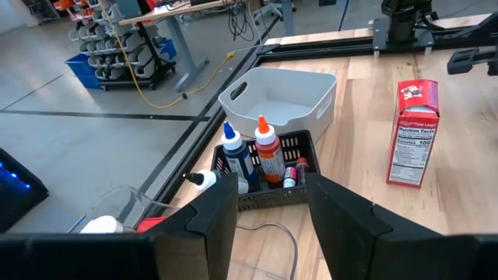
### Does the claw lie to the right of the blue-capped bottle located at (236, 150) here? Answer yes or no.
yes

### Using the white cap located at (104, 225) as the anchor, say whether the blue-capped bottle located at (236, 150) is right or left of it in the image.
right

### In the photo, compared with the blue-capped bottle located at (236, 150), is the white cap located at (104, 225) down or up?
down

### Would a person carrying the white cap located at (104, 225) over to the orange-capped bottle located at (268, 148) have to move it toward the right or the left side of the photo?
right

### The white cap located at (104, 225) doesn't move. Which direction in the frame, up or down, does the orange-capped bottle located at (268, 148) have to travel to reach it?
down

